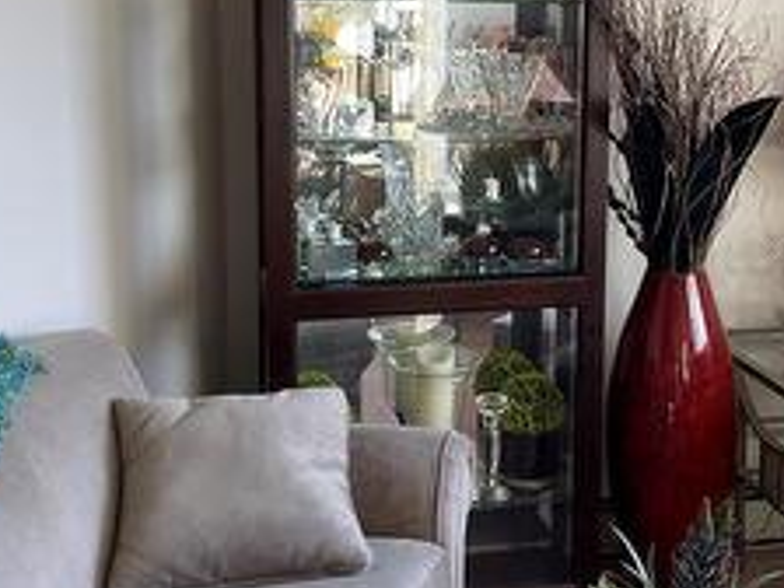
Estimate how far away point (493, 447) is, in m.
3.151
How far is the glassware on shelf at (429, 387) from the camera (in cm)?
302.0
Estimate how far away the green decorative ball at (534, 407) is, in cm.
308.4
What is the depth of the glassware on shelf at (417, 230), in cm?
297.3
